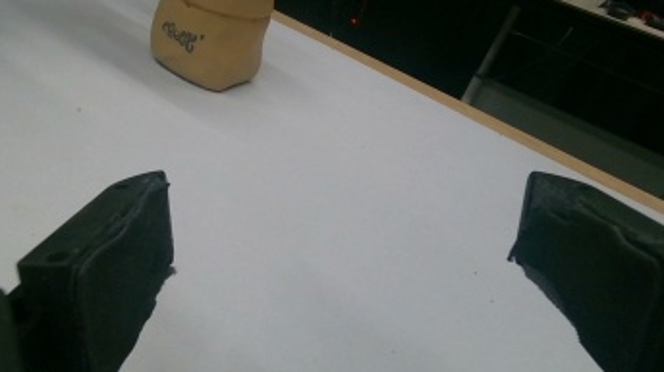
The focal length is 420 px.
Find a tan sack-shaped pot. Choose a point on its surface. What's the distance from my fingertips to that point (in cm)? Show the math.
Where the fingertips would meet: pixel (341, 188), depth ≈ 11.2 cm
Tan sack-shaped pot: pixel (211, 22), depth ≈ 28.3 cm
Ahead = object depth - fingertip depth = 28.3 - 11.2 = 17.1 cm
Right of the fingertips ≈ -7.4 cm
Down from the fingertips ≈ -10.2 cm
Straight-line distance = √(ahead² + right² + down²) = √(17.1² + (-7.4)² + (-10.2)²) = 21.2 cm
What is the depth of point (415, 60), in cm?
171.2
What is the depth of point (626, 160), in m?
1.49
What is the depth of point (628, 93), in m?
1.44
